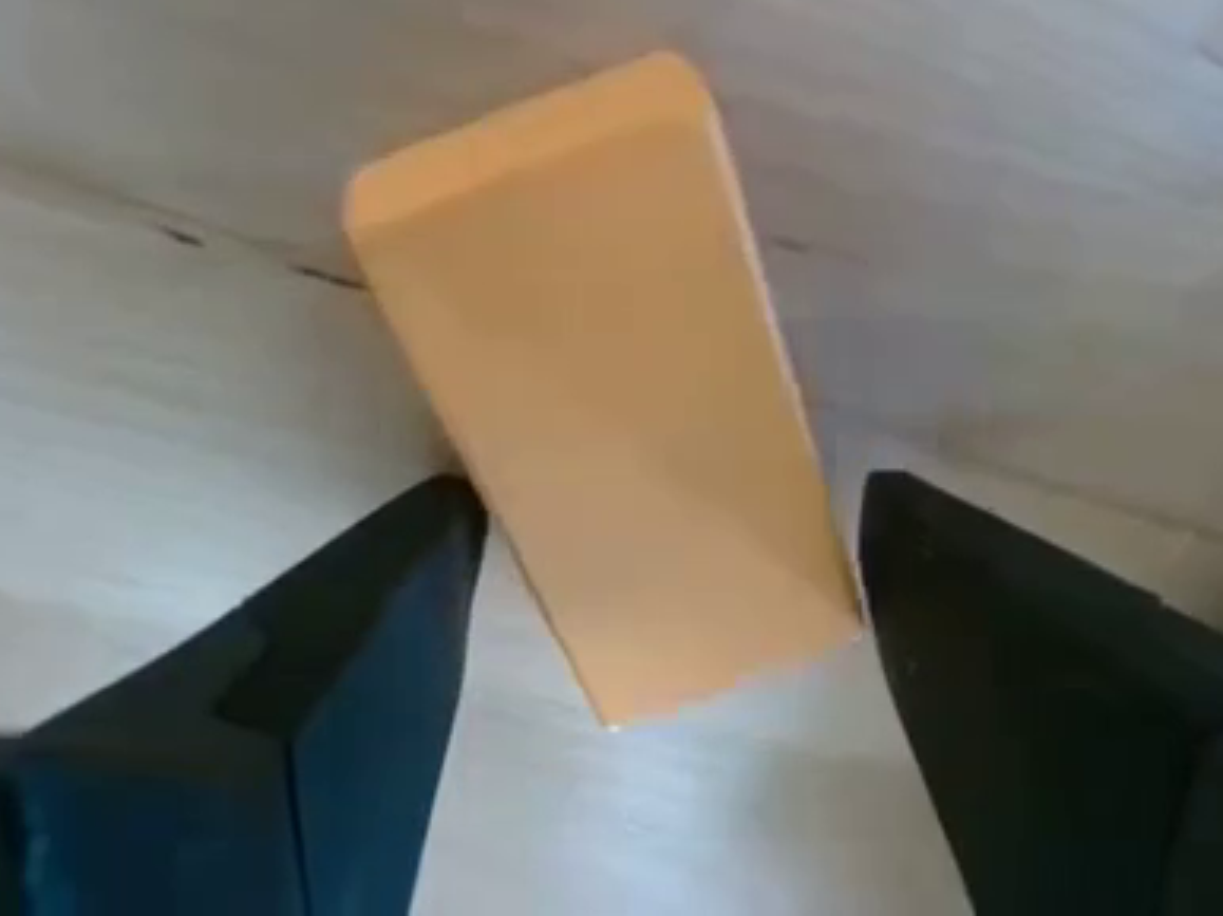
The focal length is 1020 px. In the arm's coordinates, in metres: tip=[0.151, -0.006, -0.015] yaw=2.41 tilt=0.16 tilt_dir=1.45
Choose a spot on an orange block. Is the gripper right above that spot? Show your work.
Orange block: at (584, 366)
Spot straight below the gripper: (679, 518)
Gap right in the picture ≈ -0.011 m
Gap up in the picture ≈ 0.025 m
Picture right, in the arm's axes = (cos(yaw), sin(yaw)) = (cos(2.41), sin(2.41)) = (-0.744, 0.668)
Picture up, in the arm's axes = (-sin(yaw), cos(yaw)) = (-0.668, -0.744)
Move = gap right × picture right + gap up × picture up = -0.011 × (-0.744, 0.668) + 0.025 × (-0.668, -0.744) = (-0.009, -0.026) m
Target = tip + move = (0.151, -0.006) + (-0.009, -0.026) = (0.142, -0.032) m
Distance to move = √((-0.009)² + (-0.026)²) = 0.028 m
Lined up (within 0.02 m)? 0.028 ≥ 0.02, so no
